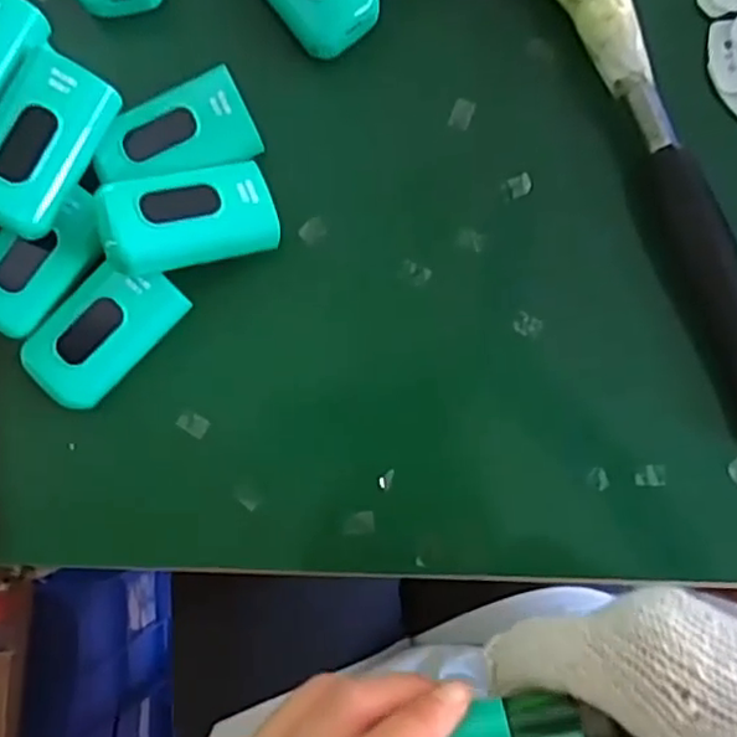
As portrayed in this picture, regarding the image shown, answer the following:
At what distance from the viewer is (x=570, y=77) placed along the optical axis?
0.330 metres

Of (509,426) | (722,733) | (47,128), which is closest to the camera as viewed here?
(722,733)

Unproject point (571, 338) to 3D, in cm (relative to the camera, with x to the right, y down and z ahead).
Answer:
(8.5, -1.2, 32.7)

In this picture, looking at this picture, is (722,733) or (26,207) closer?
(722,733)

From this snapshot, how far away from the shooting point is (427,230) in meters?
0.331

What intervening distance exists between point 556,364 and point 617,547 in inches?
3.17

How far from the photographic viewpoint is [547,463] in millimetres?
326

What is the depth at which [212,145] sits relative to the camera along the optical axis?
309 millimetres

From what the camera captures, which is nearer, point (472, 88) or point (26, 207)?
point (26, 207)

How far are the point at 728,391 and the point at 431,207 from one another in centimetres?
14.3

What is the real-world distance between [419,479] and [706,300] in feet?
0.456

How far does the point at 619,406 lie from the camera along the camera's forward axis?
1.066 ft

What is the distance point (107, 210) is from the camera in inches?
11.30

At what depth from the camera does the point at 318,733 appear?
0.216 metres

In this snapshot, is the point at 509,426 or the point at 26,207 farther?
the point at 509,426

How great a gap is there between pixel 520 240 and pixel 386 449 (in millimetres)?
106

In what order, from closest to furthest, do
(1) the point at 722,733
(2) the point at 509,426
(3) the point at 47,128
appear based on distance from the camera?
1. (1) the point at 722,733
2. (3) the point at 47,128
3. (2) the point at 509,426

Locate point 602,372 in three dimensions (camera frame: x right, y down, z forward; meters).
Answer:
(0.098, 0.002, 0.327)

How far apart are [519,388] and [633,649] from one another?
0.138 metres

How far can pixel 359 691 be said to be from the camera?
0.728ft

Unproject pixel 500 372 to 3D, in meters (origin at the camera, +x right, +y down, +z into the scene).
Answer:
(0.056, 0.002, 0.330)

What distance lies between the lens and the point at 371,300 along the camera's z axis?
33.7 centimetres

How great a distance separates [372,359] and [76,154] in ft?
0.474
